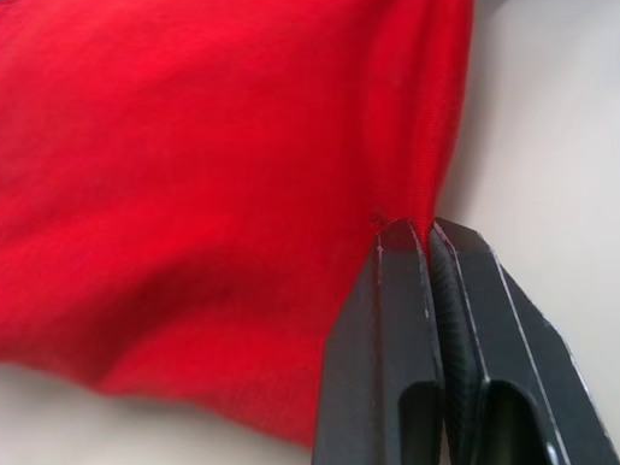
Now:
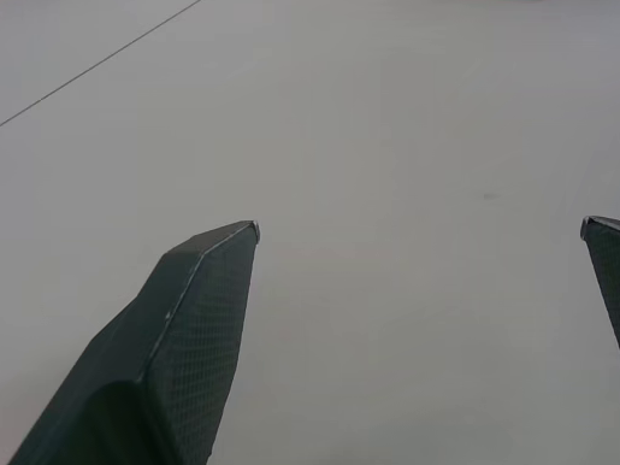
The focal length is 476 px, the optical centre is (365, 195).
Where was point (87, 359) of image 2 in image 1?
on the gripper
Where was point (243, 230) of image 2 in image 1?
on the gripper
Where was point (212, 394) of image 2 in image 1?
on the gripper
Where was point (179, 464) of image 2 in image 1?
on the gripper
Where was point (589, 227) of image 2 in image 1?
on the gripper
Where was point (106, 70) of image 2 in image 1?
out of view
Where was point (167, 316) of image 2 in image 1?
on the gripper
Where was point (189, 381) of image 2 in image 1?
on the gripper
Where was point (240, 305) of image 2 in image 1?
on the gripper
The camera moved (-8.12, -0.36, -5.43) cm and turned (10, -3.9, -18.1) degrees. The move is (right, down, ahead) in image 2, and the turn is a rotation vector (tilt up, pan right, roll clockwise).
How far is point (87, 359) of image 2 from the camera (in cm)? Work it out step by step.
Match in image 1: it moves with the camera, so can't triangulate
Depth: about 5.8 cm
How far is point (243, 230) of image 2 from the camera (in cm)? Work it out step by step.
Match in image 1: it moves with the camera, so can't triangulate
Depth: about 9.1 cm
